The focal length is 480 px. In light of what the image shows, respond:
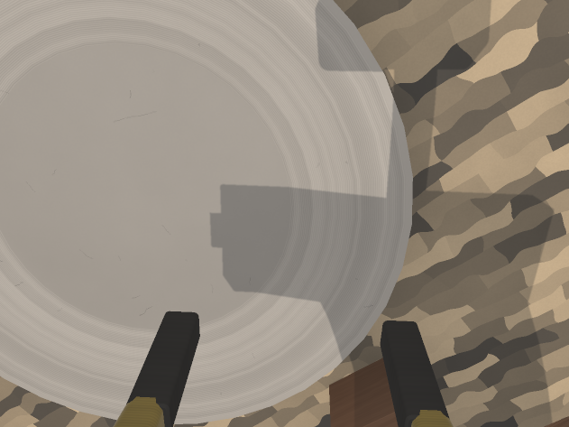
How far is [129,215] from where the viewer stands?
24.0 centimetres

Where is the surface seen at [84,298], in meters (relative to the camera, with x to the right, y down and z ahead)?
(-0.108, 0.046, 0.262)

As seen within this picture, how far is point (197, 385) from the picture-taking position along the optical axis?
0.888ft

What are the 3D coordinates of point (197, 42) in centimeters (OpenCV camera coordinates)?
(-3.7, -7.1, 20.2)

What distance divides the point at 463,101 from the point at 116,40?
15.2 cm

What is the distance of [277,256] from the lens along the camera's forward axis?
24.5cm

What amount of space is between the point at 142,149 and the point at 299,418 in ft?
0.611

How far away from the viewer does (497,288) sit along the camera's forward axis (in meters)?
0.251

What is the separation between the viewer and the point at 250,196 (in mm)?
232

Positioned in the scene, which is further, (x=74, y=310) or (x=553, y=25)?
(x=74, y=310)

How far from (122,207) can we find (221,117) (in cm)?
6.8

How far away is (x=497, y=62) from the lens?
0.206m

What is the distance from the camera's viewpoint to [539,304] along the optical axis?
25.4 centimetres

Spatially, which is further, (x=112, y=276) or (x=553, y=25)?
(x=112, y=276)

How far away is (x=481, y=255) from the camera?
0.798 feet

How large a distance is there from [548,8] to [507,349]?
17.4 centimetres

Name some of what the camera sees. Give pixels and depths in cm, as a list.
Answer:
- plate (191, 195): 23.4 cm
- cube (362, 401): 25.6 cm
